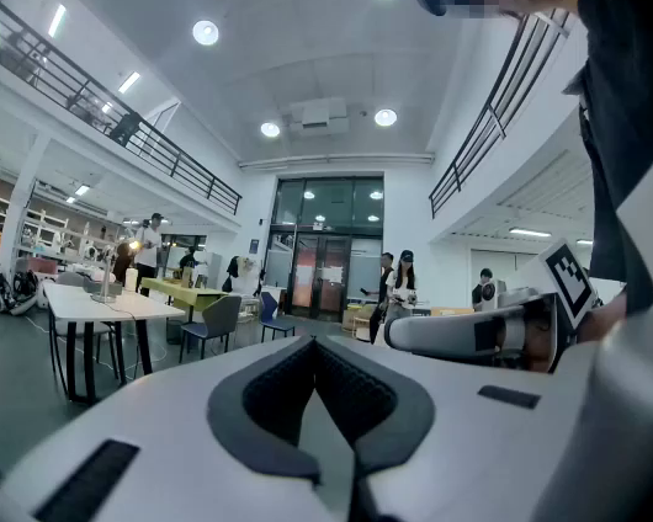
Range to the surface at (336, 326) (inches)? Around 171.3 inches.
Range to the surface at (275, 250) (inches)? Around 207.8 inches.
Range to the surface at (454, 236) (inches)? Around 170.8 inches.
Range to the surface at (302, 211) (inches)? Around 210.5 inches.
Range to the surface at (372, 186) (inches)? Around 202.5 inches.
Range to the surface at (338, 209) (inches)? Around 204.4 inches.
